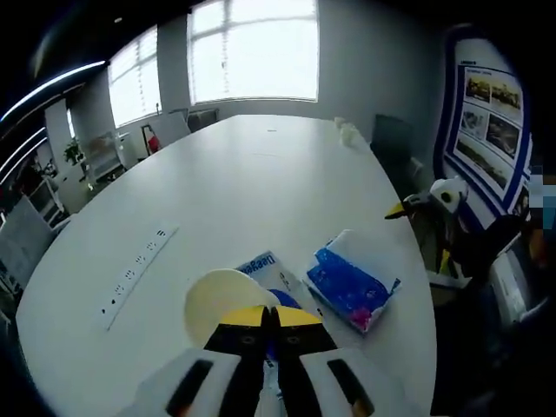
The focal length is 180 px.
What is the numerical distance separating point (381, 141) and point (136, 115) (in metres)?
4.043

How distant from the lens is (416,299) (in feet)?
0.790

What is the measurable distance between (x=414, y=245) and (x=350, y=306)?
0.268 m

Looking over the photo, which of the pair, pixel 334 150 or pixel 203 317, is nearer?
pixel 203 317

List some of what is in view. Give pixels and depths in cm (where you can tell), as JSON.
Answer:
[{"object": "white power strip", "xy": [138, 274], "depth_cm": 28.2}, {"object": "blue poster board", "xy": [490, 113]}, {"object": "cream paper cup", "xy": [218, 299], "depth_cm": 11.3}, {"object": "white table", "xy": [252, 187], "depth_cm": 51.4}]

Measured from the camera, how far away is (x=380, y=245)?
0.345 meters

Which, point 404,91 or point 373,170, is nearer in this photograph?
point 373,170

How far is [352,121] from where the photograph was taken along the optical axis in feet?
5.758

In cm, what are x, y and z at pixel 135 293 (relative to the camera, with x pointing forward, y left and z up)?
(25.2, 25.8, -13.6)

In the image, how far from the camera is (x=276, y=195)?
48.2 centimetres

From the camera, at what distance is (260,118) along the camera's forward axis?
1383mm

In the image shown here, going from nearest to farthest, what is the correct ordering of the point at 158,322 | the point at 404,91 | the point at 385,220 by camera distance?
the point at 158,322, the point at 385,220, the point at 404,91

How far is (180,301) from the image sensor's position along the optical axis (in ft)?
0.835

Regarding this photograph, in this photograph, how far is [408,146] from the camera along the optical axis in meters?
1.435

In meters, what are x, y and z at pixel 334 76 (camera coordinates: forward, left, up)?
(1.474, -0.669, 1.589)

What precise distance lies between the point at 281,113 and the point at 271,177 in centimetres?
182.9

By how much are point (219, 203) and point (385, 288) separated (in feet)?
1.336

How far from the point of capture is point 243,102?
1.969 meters
